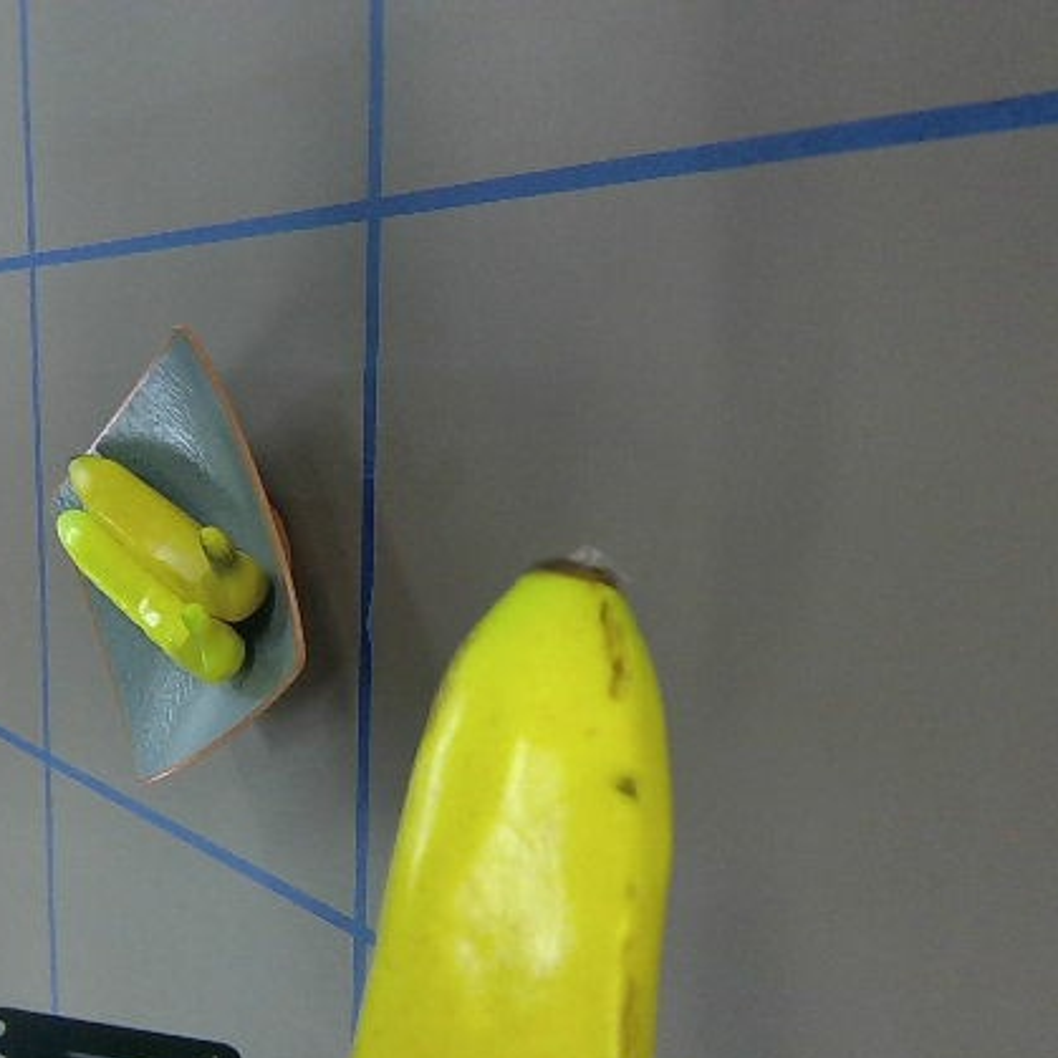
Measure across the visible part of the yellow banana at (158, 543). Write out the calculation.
Real size ≈ 3.7 cm
Edges: (143, 562), (183, 513)
Apparent size = √((183 − 143)² + (562 − 513)²) = 63 px
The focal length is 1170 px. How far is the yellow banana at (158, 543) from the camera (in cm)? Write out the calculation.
Distance from the camera = focal length × real size / apparent size = 1170 × 3.7 / 63 = 68.7 cm
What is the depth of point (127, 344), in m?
0.806
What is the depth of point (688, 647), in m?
0.485
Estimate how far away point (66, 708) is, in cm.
94.1
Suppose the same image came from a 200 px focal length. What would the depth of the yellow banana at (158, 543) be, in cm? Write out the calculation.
Distance from the camera = focal length × real size / apparent size = 200 × 3.7 / 63 = 11.7 cm
